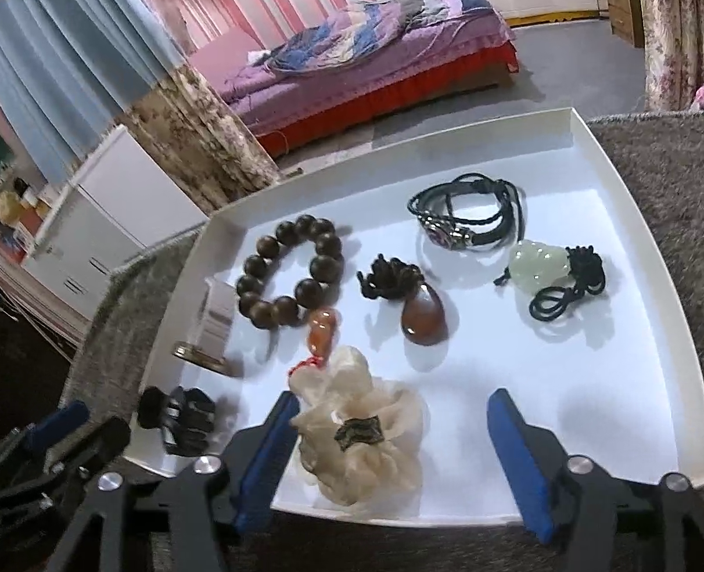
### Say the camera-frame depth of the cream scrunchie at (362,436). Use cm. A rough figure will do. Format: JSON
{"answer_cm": 13}

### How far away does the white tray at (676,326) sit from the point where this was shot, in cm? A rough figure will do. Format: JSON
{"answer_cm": 10}

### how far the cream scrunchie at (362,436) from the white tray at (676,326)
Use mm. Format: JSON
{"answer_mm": 138}

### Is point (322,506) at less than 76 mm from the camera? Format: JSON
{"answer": false}

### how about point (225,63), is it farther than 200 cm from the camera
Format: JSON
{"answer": true}

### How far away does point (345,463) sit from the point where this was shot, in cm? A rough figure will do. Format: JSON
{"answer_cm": 12}

